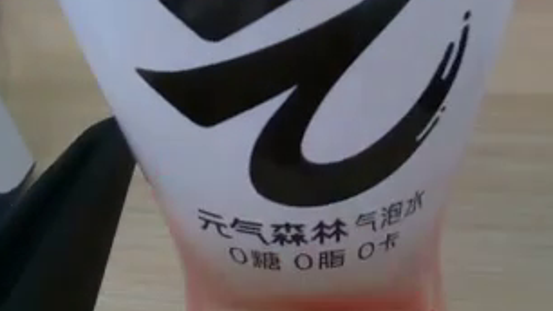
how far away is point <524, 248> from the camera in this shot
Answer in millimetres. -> 209 millimetres
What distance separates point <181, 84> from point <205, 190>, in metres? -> 0.020 metres
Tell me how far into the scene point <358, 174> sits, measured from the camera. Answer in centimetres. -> 7.5 centimetres
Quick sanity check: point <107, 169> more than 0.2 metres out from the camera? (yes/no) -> no
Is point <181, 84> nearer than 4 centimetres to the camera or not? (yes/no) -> no
